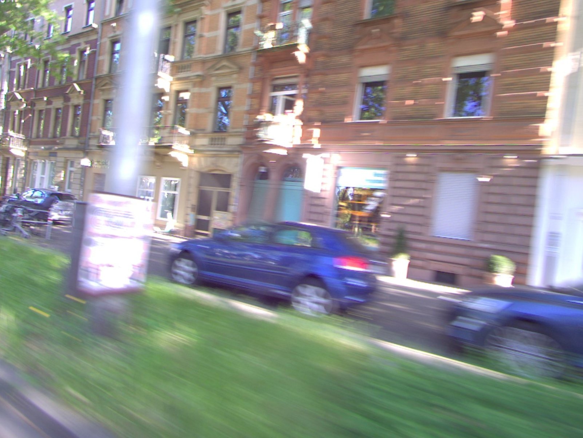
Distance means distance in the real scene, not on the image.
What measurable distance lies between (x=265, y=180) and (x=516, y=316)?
13509 millimetres

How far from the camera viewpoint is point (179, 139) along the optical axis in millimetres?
18607

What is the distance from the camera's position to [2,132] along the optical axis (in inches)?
1145

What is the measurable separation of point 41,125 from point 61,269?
89.9 ft

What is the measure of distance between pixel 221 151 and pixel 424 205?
9.44 metres

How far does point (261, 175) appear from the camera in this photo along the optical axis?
17.0m

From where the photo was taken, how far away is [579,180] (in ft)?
34.0

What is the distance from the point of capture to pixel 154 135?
20567mm

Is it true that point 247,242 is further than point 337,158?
No

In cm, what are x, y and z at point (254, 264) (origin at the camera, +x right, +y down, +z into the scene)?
(-59, 71, 577)

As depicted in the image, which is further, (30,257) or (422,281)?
(422,281)

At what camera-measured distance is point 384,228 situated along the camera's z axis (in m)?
13.0

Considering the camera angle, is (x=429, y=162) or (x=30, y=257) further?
(x=429, y=162)

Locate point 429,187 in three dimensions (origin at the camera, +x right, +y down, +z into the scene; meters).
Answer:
(4.68, -1.02, 12.32)

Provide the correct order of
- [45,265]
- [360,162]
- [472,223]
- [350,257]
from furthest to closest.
[360,162] > [472,223] > [45,265] > [350,257]

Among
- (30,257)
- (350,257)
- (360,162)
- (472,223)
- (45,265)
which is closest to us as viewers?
(350,257)

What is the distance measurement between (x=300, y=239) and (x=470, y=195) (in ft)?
28.1

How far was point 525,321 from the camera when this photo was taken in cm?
392

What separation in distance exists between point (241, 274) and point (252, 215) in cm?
1109

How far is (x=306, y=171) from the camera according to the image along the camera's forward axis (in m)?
14.7

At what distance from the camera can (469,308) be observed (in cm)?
425

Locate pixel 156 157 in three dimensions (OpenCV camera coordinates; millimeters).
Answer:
(-7044, -3067, 18822)

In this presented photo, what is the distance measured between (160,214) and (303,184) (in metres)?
8.55
